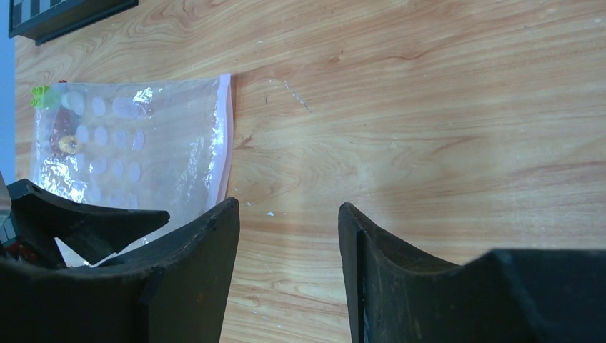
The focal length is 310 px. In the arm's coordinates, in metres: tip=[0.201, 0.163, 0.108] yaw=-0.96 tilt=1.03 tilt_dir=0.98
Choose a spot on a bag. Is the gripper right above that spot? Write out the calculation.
Bag: pixel (143, 150)
Going straight down, the gripper lands at: (358, 198)
Gap right in the image: about -0.276 m
Gap up in the image: about 0.054 m
Image right, in the arm's axes = (cos(yaw), sin(yaw)) = (cos(-0.96), sin(-0.96)) = (0.574, -0.819)
Image up, in the arm's axes = (-sin(yaw), cos(yaw)) = (0.819, 0.574)
Move = gap right * image right + gap up * image up = -0.276 * (0.574, -0.819) + 0.054 * (0.819, 0.574) = (-0.114, 0.257) m
New position = tip + move = (0.201, 0.163) + (-0.114, 0.257) = (0.087, 0.420) m
Length of the move = sqrt((-0.114)^2 + 0.257^2) = 0.281 m
Lined up (within 0.02 m)? 0.281 >= 0.02, so no
